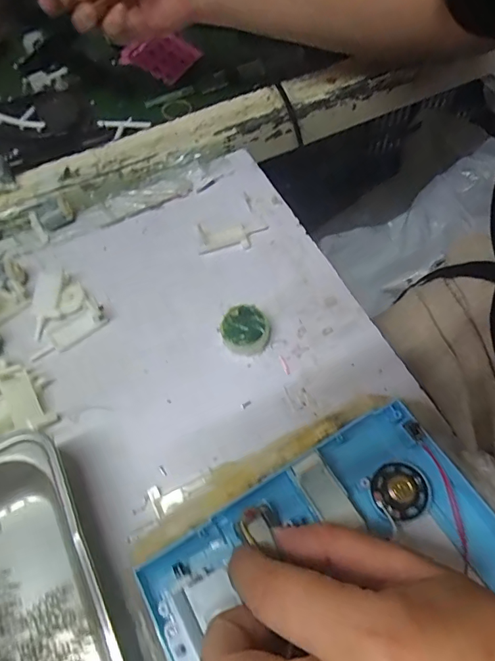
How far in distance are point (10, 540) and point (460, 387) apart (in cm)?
32.1

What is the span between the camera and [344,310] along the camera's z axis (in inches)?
12.95

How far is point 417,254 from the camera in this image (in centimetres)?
71.0

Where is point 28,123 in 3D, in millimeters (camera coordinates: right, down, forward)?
(-208, -196, 426)

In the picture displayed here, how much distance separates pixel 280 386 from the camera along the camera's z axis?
0.993ft

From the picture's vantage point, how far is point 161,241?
0.37 meters

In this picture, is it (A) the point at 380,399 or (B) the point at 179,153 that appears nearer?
(A) the point at 380,399

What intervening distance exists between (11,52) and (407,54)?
0.43 meters

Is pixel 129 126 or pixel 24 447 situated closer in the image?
pixel 24 447

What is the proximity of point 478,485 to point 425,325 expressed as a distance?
19.0 centimetres

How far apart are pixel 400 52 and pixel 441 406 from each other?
1.140ft

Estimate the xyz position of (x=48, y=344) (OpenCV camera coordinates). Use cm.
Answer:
(-14.5, 1.1, 32.7)

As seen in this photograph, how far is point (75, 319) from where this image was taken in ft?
1.10

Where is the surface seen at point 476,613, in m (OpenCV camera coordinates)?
(0.076, 0.093, 0.148)

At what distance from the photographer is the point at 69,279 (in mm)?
351

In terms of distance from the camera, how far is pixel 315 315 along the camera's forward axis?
32.9 cm

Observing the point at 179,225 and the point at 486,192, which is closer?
the point at 179,225

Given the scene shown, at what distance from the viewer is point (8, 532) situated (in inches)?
10.20

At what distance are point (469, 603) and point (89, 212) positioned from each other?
0.38 m

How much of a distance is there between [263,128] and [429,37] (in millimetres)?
189

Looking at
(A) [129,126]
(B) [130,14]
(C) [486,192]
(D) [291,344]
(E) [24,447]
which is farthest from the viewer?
(C) [486,192]

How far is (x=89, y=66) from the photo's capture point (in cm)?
49.8

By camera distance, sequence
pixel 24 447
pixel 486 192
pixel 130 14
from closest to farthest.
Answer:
pixel 24 447 < pixel 130 14 < pixel 486 192
